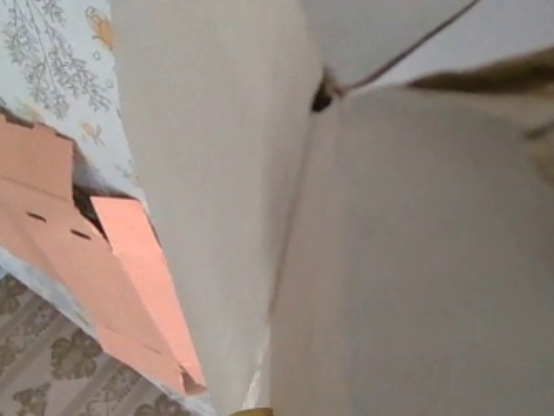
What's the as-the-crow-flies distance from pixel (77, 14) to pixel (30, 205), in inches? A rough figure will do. about 8 inches
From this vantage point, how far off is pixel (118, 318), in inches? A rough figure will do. about 21 inches
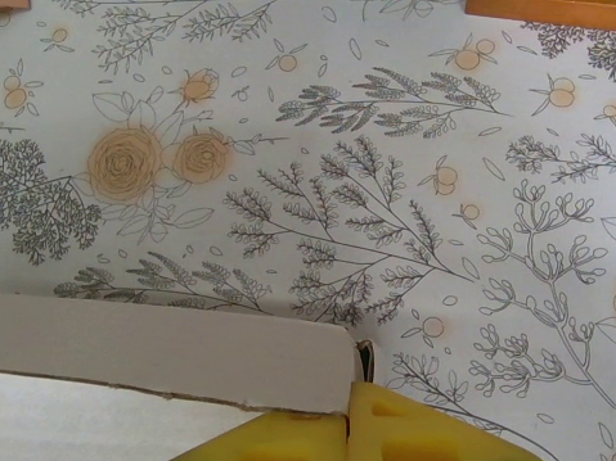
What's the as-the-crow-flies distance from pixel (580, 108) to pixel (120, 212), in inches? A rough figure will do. about 9 inches
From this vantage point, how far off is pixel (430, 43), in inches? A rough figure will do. about 10 inches
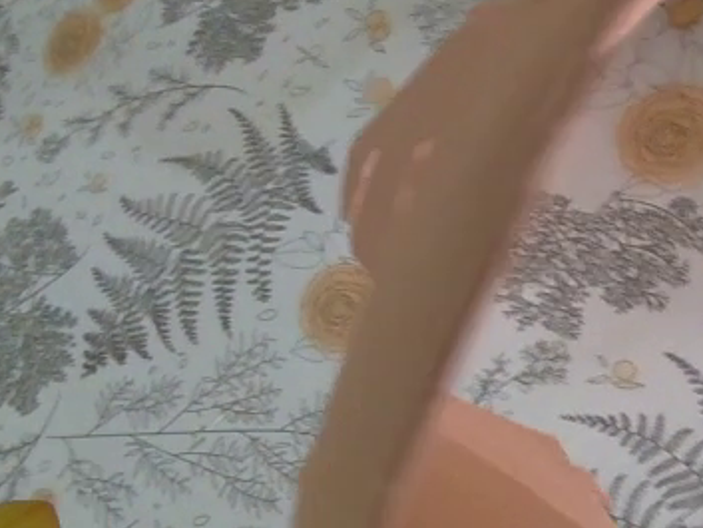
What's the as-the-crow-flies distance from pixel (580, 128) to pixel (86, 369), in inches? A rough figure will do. about 10 inches
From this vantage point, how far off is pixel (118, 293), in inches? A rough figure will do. about 15 inches
